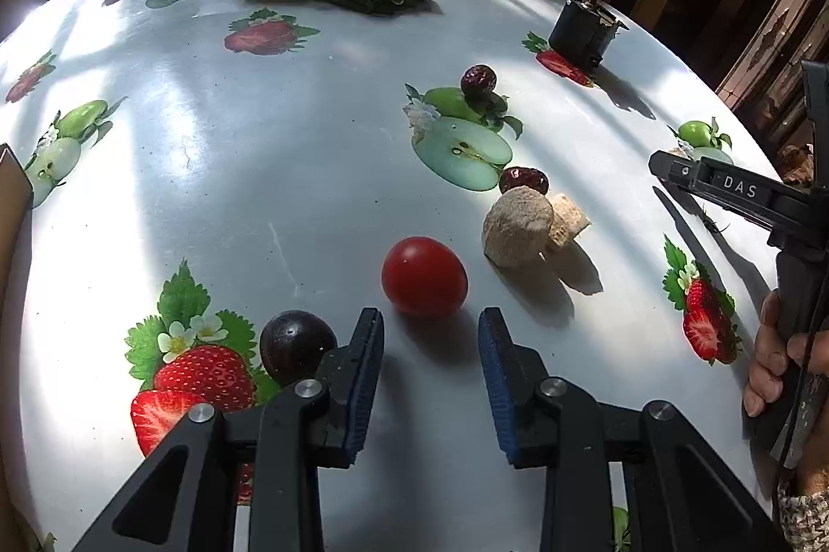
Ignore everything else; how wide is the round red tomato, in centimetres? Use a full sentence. The span of the round red tomato from edge to edge is 3.0 cm.
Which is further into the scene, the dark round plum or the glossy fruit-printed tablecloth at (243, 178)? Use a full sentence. Of the dark round plum and the glossy fruit-printed tablecloth, the one with the larger depth is the glossy fruit-printed tablecloth.
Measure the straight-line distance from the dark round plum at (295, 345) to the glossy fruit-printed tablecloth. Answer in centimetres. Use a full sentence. The dark round plum and the glossy fruit-printed tablecloth sit about 9.1 cm from each other.
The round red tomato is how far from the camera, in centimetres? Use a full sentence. The distance between the camera and the round red tomato comes out to 12.1 cm.
